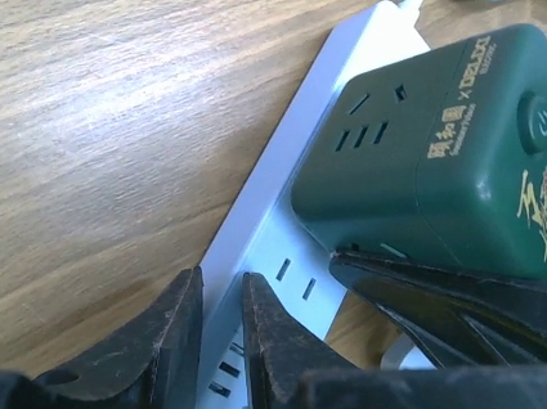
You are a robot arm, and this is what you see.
**Question:** what sideways direction should the dark green cube plug move in to be centred in the image horizontally?
**Answer:** Left.

**Question:** With respect to the power strip, is the dark green cube plug on the right or the left as seen in the photo?
**Answer:** Right.

**Question:** compared to the power strip, is the dark green cube plug farther from or closer to the camera?
**Answer:** Closer.

